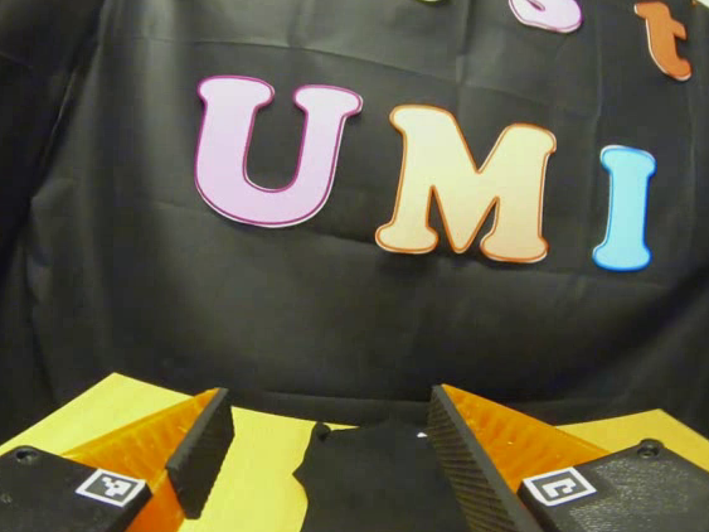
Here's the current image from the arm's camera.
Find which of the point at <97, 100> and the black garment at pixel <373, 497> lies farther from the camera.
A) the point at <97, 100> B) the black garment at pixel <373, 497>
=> A
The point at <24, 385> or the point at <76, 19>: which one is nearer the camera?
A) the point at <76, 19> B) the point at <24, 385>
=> A
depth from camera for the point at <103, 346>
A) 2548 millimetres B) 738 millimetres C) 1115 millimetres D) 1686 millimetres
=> B
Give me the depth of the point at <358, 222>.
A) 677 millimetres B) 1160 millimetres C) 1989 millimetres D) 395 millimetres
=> A
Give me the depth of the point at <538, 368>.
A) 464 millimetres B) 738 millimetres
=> B
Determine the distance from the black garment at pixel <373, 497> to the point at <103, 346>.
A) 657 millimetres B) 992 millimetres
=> A
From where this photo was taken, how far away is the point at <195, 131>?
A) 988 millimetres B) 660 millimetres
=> B
